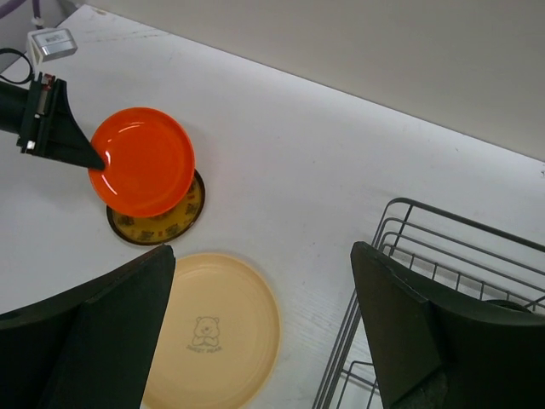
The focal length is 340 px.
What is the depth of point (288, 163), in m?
0.545
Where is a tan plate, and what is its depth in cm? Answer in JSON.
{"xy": [218, 345], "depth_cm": 42.2}
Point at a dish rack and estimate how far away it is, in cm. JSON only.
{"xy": [483, 262], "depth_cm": 45.8}
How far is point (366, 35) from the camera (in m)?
0.490
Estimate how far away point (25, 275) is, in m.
0.479
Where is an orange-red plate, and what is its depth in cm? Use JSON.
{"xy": [145, 148], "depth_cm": 47.4}
